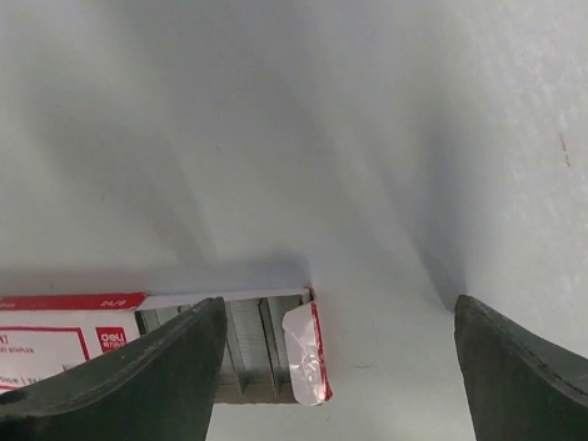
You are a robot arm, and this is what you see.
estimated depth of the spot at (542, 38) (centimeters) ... 11.7
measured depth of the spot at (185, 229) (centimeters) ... 15.7
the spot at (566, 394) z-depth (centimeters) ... 7.1
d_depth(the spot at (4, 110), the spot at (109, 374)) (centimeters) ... 6.8
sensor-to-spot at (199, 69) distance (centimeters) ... 13.9
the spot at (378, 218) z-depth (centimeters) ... 14.2
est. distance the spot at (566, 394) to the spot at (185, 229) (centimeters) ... 11.7
